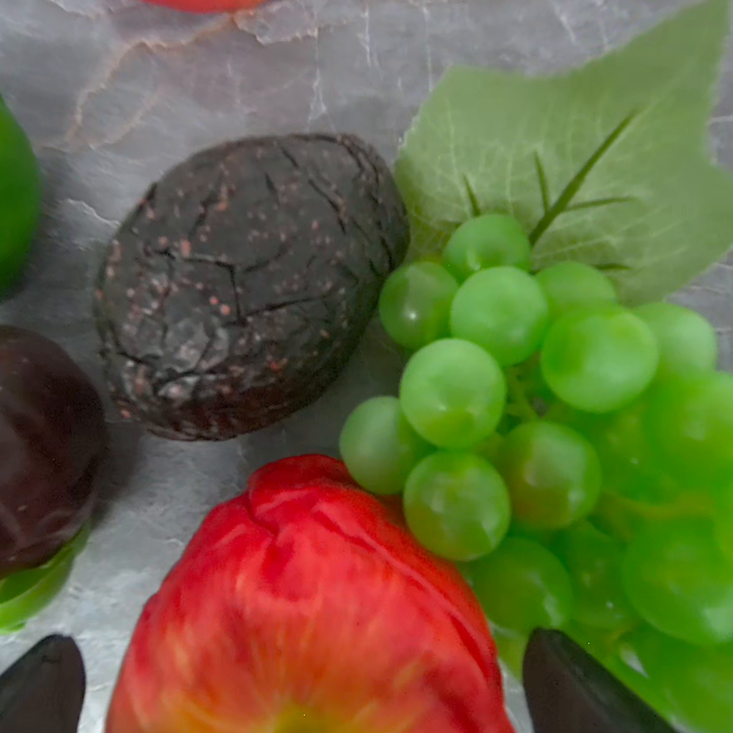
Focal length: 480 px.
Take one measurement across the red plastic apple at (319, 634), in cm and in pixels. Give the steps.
Real size ≈ 5.8 cm
Edges: (132, 634), (490, 634)
Apparent size = 490 - 132 = 358 px
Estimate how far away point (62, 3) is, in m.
0.159
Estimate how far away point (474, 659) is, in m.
0.073
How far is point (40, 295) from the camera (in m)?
0.149
